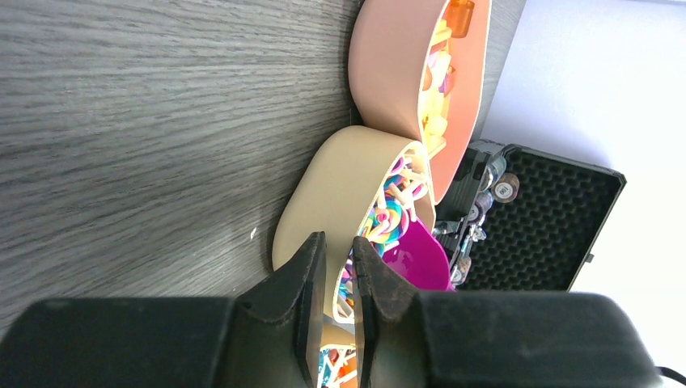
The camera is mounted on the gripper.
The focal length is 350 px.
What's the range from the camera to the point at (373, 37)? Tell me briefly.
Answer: The camera is 15.7 centimeters from the point at (373, 37).
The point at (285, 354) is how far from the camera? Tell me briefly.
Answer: Depth: 5.5 centimeters.
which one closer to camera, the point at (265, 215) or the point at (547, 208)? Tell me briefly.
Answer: The point at (265, 215), I think.
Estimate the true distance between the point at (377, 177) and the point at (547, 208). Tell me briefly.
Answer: Roughly 62.0 centimeters in a straight line.
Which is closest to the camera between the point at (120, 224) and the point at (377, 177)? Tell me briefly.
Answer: The point at (120, 224) is the nearer one.
